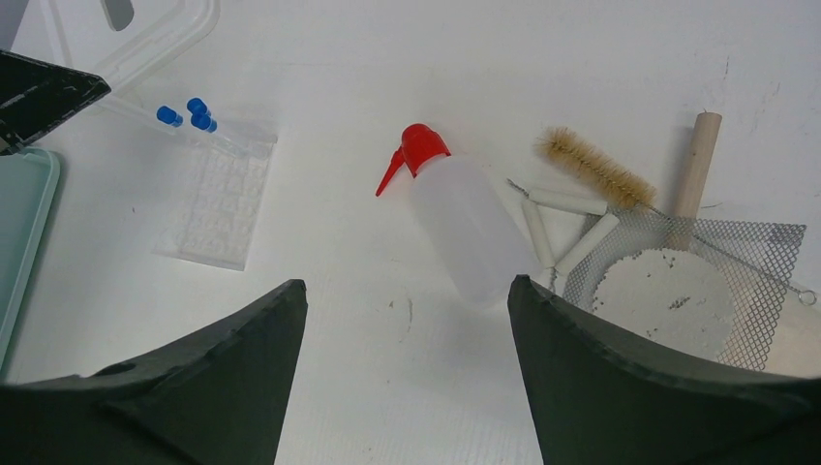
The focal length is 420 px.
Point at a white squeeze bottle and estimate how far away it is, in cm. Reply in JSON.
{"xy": [466, 221], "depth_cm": 29.0}
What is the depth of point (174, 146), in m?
0.44
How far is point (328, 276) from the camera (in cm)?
36.1
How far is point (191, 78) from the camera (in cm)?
45.3
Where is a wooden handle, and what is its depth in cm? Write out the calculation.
Pixel: (696, 165)
Edge pixels: (682, 216), (709, 112)
Size in the image = sqrt((709 - 682)**2 + (216 - 112)**2) = 107 px
Actual size ~ 7.1 cm
Depth = focal length * actual size / size in the image = 420 * 7.1 / 107 = 27.9 cm
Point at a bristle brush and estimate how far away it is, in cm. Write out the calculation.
Pixel: (593, 168)
Edge pixels: (544, 136), (652, 210)
Size in the image = sqrt((652 - 544)**2 + (210 - 136)**2) = 131 px
Actual size ~ 9.5 cm
Depth = focal length * actual size / size in the image = 420 * 9.5 / 131 = 30.5 cm
